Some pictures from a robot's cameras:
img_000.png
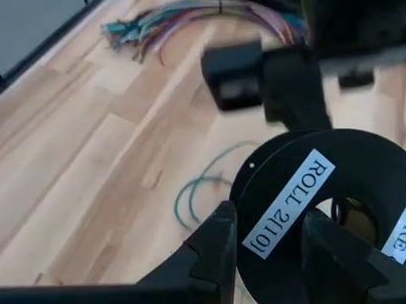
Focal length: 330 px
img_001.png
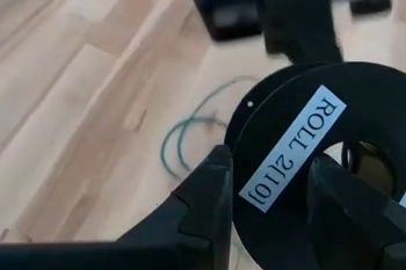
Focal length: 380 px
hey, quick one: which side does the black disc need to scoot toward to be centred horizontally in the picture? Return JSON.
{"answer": "left"}
